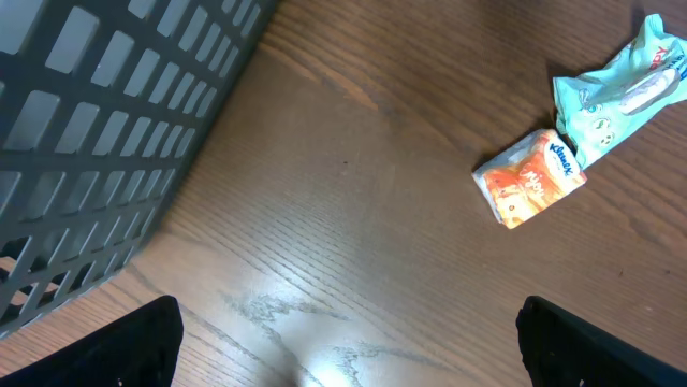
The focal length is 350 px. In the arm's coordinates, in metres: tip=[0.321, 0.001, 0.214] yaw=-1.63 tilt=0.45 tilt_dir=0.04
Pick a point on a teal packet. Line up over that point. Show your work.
Teal packet: pixel (609, 100)
Going straight down, the gripper lands at: (355, 230)
Gap right in the picture ≈ 0.195 m
Gap up in the picture ≈ 0.108 m
Picture right, in the arm's axes = (cos(yaw), sin(yaw)) = (cos(-1.63), sin(-1.63)) = (-0.059, -0.998)
Picture up, in the arm's axes = (-sin(yaw), cos(yaw)) = (0.998, -0.059)
Move = gap right × picture right + gap up × picture up = 0.195 × (-0.059, -0.998) + 0.108 × (0.998, -0.059) = (0.096, -0.201) m
New position = tip + move = (0.321, 0.001) + (0.096, -0.201) = (0.417, -0.200) m
Length of the move = √(0.096² + (-0.201)²) = 0.223 m
Lined up before moving (within 0.02 m)? 0.223 ≥ 0.02, so no
